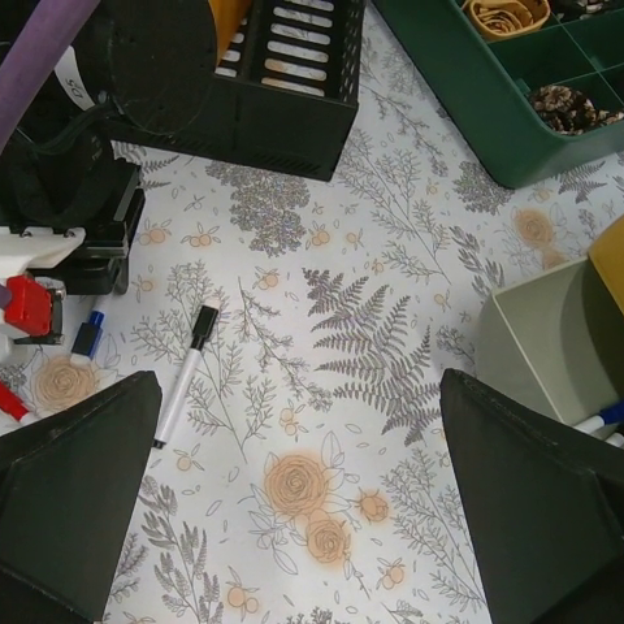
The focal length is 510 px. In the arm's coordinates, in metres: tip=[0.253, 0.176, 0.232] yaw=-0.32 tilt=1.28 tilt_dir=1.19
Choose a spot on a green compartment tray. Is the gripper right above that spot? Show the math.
Green compartment tray: at (482, 81)
Spot straight below the gripper: (239, 469)
Gap right in the image ≈ 0.184 m
Gap up in the image ≈ 0.314 m
Image right, in the arm's axes = (cos(yaw), sin(yaw)) = (cos(-0.32), sin(-0.32)) = (0.949, -0.315)
Image up, in the arm's axes = (-sin(yaw), cos(yaw)) = (0.315, 0.949)
Move = gap right · image right + gap up · image up = 0.184 · (0.949, -0.315) + 0.314 · (0.315, 0.949) = (0.274, 0.240) m
New position = tip + move = (0.253, 0.176) + (0.274, 0.240) = (0.527, 0.416) m
Distance to move = √(0.274² + 0.240²) = 0.364 m
Lined up (within 0.02 m)? 0.364 ≥ 0.02, so no
